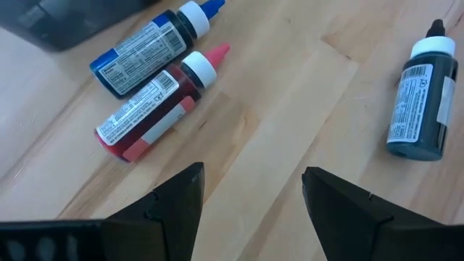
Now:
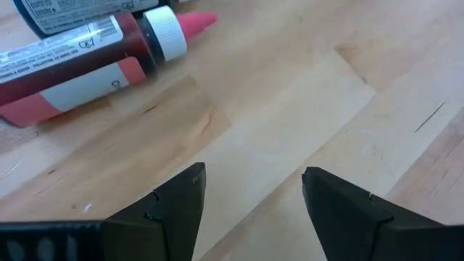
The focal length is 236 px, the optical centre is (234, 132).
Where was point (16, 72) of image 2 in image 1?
[125, 129]
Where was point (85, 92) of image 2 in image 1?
[164, 128]
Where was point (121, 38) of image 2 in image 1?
[178, 86]
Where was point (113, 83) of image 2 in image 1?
[178, 116]
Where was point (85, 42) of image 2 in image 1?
[158, 96]
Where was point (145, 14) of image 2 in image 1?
[183, 61]
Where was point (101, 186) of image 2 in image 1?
hidden
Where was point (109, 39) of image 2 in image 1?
[171, 89]
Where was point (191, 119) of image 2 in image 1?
[232, 123]
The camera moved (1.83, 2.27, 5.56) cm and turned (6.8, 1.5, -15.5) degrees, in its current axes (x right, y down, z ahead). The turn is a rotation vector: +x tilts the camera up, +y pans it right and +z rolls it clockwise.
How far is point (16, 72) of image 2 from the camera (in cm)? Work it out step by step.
Same point in image 1: (125, 129)
Lens distortion: small
With the camera's turn undone = (125, 129) rotated by (-6.8, -1.5, 15.5) degrees = (119, 127)
Shift in x = 119 − 16 = 103 px
Pixels from centre = 119 − 234 = -115 px
Depth = (focal length × move right − pixels from centre × move ahead) ÷ shift = (236 × 1.83 − (-115) × 5.56) ÷ 103 = (431.88 − (-639.4)) ÷ 103 = 1071.28 ÷ 103 = 10.4 cm
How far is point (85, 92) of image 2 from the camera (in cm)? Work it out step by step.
Same point in image 1: (164, 128)
Lens distortion: small
With the camera's turn undone = (164, 128) rotated by (-6.8, -1.5, 15.5) degrees = (157, 136)
Shift in x = 157 − 85 = 72 px
Pixels from centre = 157 − 234 = -77 px
Depth = (focal length × move right − pixels from centre × move ahead) ÷ shift = (236 × 1.83 − (-77) × 5.56) ÷ 72 = (431.88 − (-428.12)) ÷ 72 = 860 ÷ 72 = 11.9 cm
